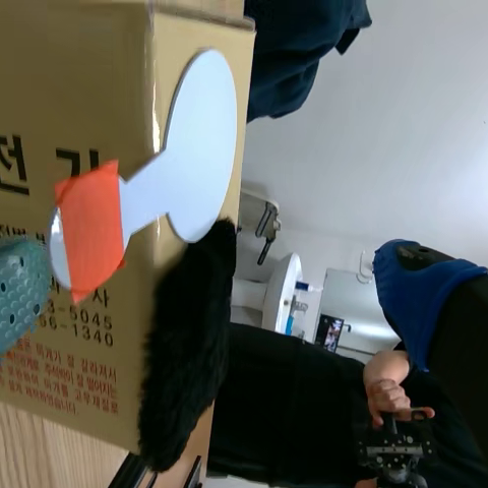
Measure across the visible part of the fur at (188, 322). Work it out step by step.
True size ≈ 9.3 cm
Endpoints: (176, 460), (196, 243)
Size in pixels = √((196 - 176)² + (460 - 243)²) = 218 px
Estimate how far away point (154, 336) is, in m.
0.141
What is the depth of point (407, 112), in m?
1.444
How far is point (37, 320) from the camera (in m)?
0.153
